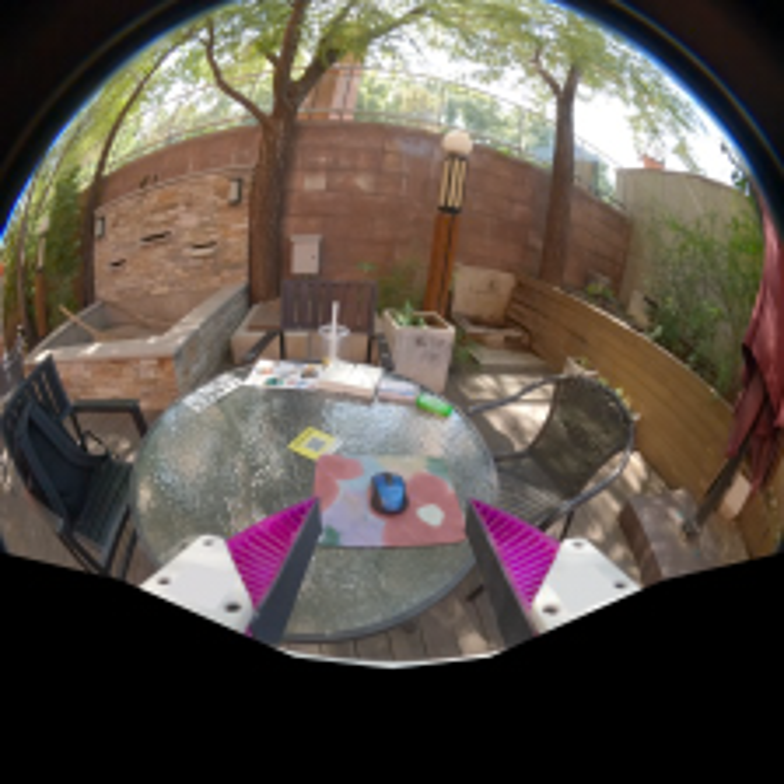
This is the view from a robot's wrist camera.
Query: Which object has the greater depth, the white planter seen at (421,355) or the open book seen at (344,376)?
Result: white planter
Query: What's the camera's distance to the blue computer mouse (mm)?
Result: 491
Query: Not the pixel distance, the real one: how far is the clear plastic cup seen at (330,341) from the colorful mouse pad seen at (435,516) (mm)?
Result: 573
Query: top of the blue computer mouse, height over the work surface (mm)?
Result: 33
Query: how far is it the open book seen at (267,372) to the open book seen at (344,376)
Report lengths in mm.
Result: 231
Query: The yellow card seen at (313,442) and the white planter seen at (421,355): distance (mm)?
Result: 1555
